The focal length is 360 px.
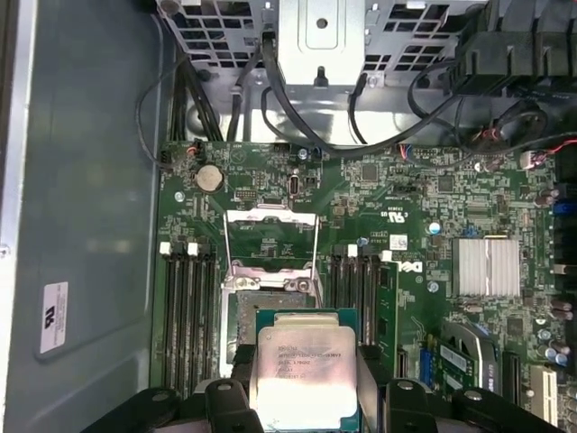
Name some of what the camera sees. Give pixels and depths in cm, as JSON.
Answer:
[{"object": "silver heat sink", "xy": [487, 265], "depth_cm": 25.8}, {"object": "cpu cover", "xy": [271, 236], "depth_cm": 27.3}]

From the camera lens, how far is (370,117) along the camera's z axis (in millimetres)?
291

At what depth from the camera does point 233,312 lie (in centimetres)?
26.7

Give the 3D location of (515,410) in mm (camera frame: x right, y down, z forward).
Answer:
(64, 53, 99)

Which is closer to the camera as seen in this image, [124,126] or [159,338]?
[124,126]

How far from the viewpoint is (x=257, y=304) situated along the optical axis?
0.872ft

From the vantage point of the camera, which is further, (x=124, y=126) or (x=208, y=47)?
(x=208, y=47)

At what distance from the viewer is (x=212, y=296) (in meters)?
0.269

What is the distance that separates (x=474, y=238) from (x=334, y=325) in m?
0.166

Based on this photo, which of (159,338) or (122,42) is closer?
(122,42)

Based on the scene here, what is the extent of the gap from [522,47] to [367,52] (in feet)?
0.322

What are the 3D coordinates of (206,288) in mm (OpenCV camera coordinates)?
(-60, 51, 269)

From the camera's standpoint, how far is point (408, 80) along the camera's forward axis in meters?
0.294

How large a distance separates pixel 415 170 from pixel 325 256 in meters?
0.095

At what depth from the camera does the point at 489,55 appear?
0.203 metres

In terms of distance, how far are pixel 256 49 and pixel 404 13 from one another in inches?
4.06

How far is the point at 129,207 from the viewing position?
9.25 inches

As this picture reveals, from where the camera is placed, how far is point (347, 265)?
0.871 ft
